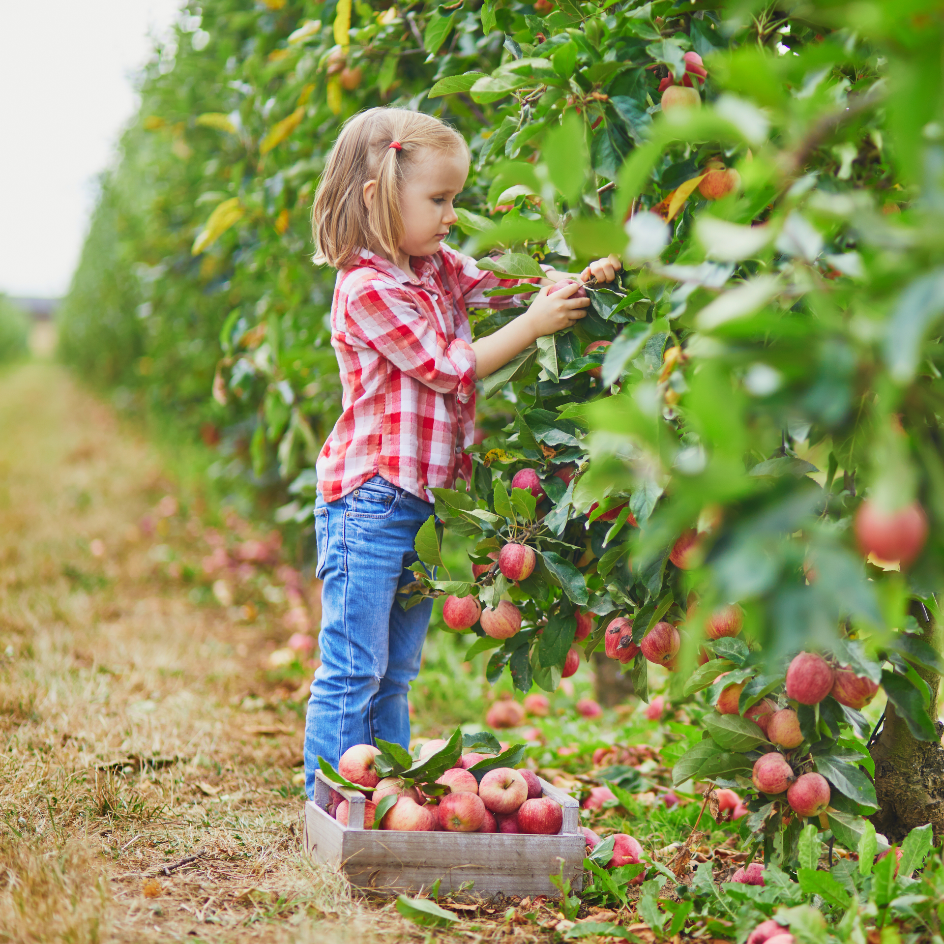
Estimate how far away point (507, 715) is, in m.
4.543
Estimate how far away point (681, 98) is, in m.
3.520
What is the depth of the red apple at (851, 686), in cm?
339.0
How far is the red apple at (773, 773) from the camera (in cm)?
350.5
